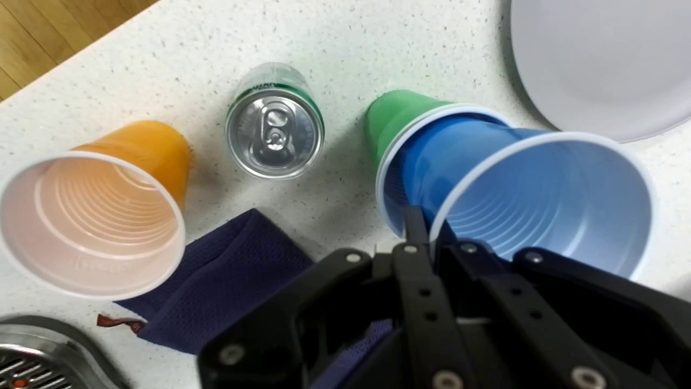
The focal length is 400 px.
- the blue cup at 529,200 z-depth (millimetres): 204
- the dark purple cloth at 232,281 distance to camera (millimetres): 358
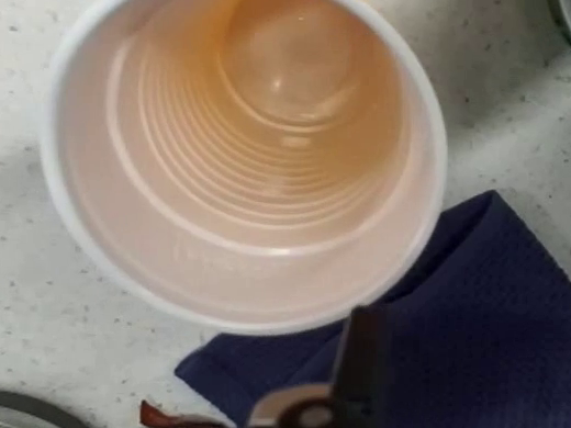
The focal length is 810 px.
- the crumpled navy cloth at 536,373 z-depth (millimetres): 327
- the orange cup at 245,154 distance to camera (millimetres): 286
